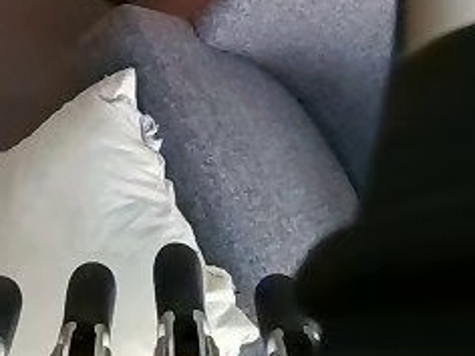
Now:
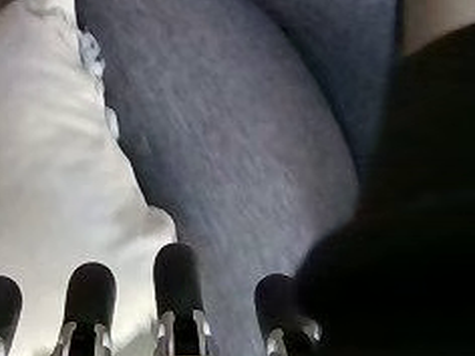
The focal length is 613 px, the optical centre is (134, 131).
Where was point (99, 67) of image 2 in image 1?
[157, 143]
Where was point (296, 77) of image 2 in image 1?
[315, 145]
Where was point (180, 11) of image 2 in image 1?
[220, 92]
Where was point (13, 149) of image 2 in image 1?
[94, 218]
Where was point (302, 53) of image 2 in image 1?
[317, 122]
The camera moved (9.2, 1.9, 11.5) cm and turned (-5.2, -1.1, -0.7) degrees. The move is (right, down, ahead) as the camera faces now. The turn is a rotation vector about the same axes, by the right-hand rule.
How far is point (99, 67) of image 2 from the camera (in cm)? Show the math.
In image 1: (157, 143)
Lens distortion: small
Corrected for the turn = (157, 143) rotated by (5.2, 1.1, 0.7) degrees = (169, 88)
Shift in x = 169 - 99 = 70 px
Pixels from centre = 169 - 134 = 35 px
Depth = (focal length * move right - pixels from centre * move ahead) / shift = (613 * 9.2 - 35 * 11.5) / 70 = (5639.6 - 402.5) / 70 = 5237.1 / 70 = 74.8 cm
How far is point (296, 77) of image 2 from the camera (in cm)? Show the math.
In image 1: (315, 145)
Lens distortion: small
Corrected for the turn = (315, 145) rotated by (5.2, 1.1, 0.7) degrees = (328, 92)
Shift in x = 328 - 296 = 32 px
Pixels from centre = 328 - 134 = 194 px
Depth = (focal length * move right - pixels from centre * move ahead) / shift = (613 * 9.2 - 194 * 11.5) / 32 = (5639.6 - 2231) / 32 = 3408.6 / 32 = 106.5 cm
